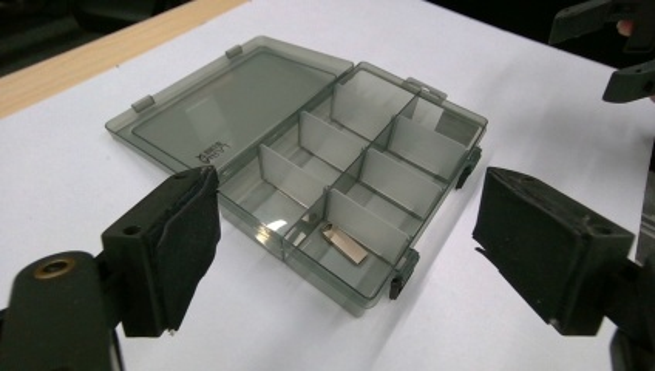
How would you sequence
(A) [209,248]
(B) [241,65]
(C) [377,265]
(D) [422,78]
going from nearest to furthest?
(A) [209,248] < (C) [377,265] < (B) [241,65] < (D) [422,78]

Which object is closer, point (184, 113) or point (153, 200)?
point (153, 200)

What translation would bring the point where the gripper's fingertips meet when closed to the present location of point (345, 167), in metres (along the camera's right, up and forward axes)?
(0.005, 0.017, 0.173)

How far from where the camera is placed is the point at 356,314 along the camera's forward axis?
219 mm

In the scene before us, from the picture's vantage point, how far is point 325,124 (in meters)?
0.27

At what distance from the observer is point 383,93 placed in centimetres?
32.7

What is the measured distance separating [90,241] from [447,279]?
9.98 inches

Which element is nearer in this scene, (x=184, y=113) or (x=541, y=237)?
(x=541, y=237)

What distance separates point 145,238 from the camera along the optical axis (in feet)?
0.22

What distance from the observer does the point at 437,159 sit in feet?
0.93

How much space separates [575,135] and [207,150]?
0.37 meters

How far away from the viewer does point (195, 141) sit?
289mm

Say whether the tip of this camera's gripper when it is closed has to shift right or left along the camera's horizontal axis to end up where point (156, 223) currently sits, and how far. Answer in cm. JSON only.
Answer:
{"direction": "left", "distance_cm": 4.6}

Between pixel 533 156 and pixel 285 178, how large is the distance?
0.24 meters

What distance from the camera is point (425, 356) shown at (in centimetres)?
20.7

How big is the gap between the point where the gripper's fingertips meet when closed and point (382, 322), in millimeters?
139

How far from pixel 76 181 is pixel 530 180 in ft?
1.00

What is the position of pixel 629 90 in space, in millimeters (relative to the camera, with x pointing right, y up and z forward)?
(197, 62, 217)

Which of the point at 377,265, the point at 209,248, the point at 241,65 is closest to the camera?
the point at 209,248

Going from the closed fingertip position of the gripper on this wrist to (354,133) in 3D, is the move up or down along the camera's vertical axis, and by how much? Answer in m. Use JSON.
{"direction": "up", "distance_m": 0.052}

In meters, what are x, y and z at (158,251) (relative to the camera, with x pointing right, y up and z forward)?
(-0.035, -0.013, 0.069)

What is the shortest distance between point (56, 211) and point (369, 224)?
23.0cm

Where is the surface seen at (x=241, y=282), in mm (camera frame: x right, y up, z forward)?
(-58, -65, 226)

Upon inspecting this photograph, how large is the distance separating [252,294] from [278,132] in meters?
0.12

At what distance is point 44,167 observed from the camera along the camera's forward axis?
0.27m

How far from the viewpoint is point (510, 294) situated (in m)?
0.24

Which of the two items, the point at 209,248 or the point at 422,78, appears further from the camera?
the point at 422,78
